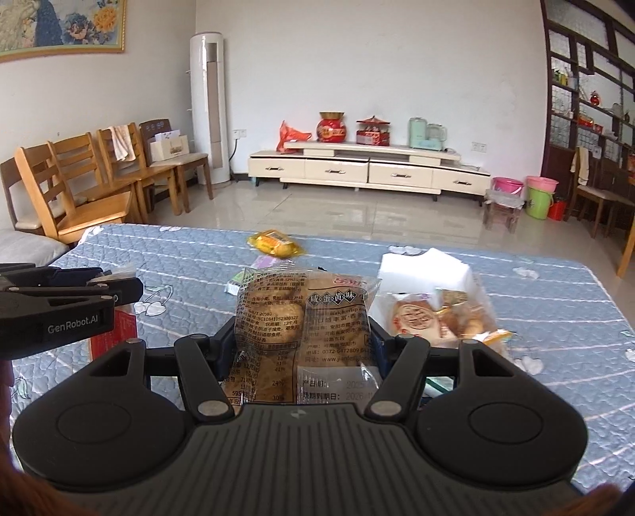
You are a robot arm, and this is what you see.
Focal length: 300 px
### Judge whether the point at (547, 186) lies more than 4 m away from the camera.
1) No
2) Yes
1)

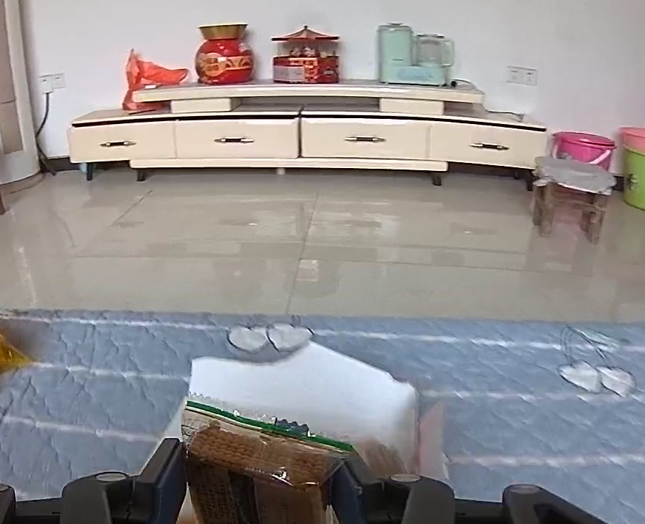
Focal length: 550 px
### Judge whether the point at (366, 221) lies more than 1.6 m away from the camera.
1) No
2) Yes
2)

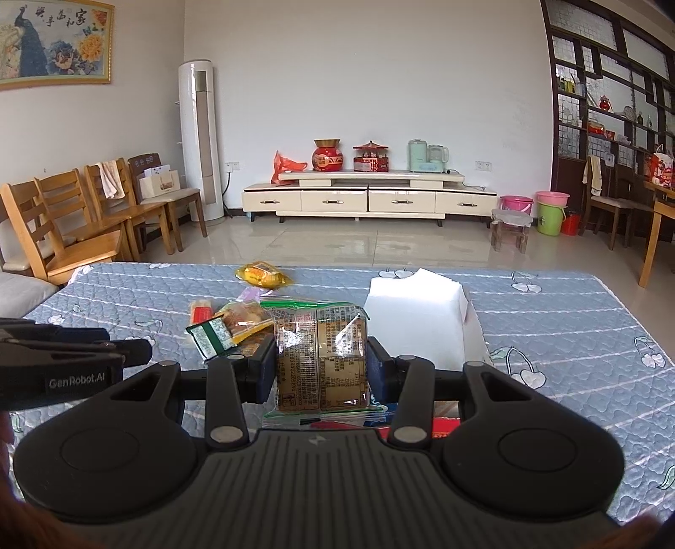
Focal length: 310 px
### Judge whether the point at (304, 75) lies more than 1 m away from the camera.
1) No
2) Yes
2)

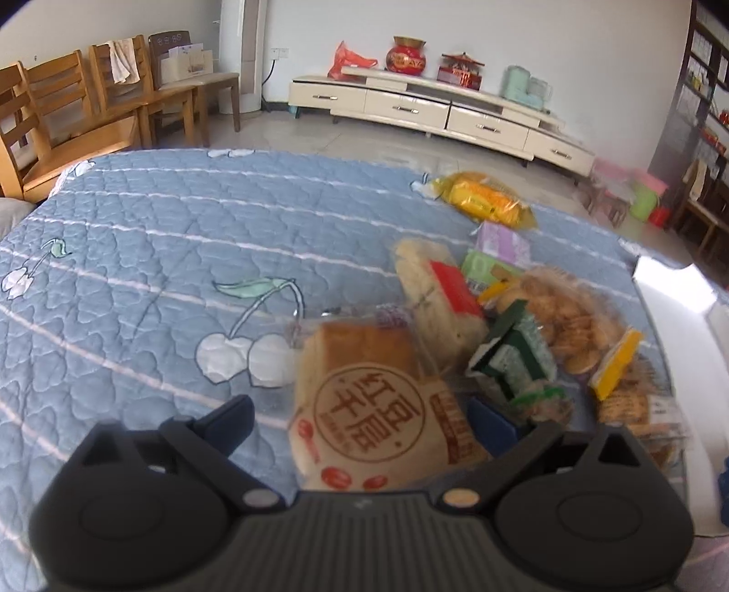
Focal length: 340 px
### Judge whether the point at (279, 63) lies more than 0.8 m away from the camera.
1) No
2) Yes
2)

